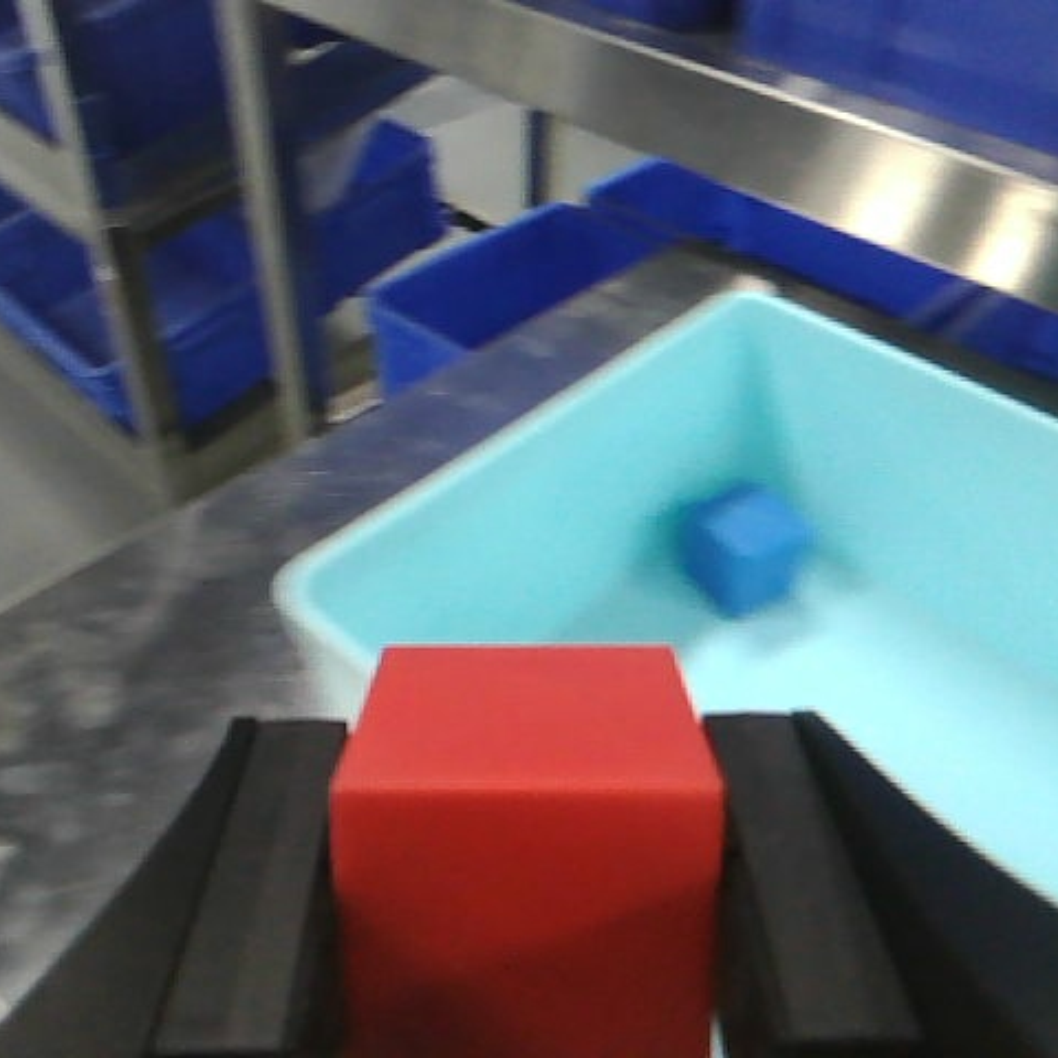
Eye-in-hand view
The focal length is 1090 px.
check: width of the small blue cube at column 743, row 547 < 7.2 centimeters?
yes
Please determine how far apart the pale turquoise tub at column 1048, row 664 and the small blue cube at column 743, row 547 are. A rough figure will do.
Measured point to point, the pale turquoise tub at column 1048, row 664 and the small blue cube at column 743, row 547 are 12 centimeters apart.
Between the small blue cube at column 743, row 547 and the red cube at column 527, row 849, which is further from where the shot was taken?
For the red cube at column 527, row 849 versus the small blue cube at column 743, row 547, the deeper object is the small blue cube.
